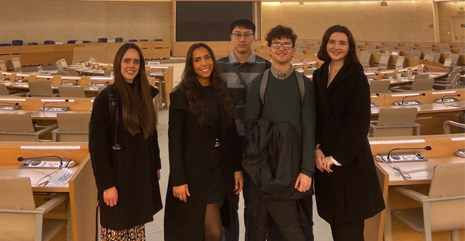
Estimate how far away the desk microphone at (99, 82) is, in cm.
735.9
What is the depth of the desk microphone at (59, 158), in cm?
297.2
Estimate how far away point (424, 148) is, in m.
3.070
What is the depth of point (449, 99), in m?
5.621
